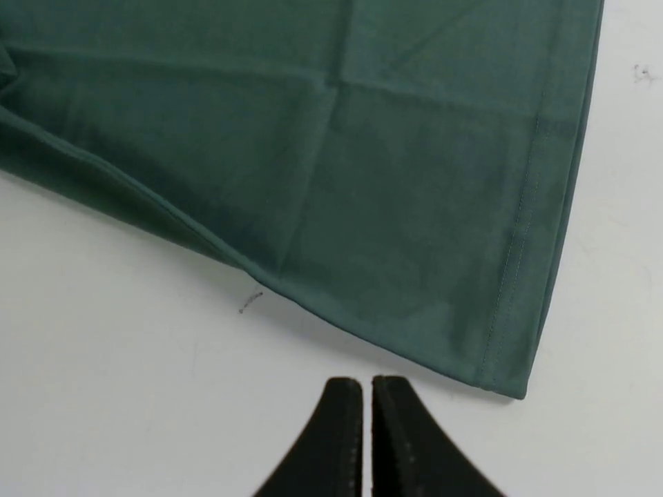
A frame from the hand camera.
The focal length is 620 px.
**Question:** ok so the spot at (x=550, y=273) and the spot at (x=255, y=92), which one is further away from the camera in this shot
Reply in plain English.
**Answer:** The spot at (x=255, y=92) is further away.

**Question:** Depth-wise, which is further back, the spot at (x=496, y=265) or the spot at (x=14, y=262)? Reply in plain English.
**Answer:** The spot at (x=14, y=262).

**Question:** Roughly how far is the spot at (x=255, y=92) from the spot at (x=550, y=273) in the actual scene? Report lengths in cm. Reply in plain English.
**Answer:** It comes to 21.4 centimeters.

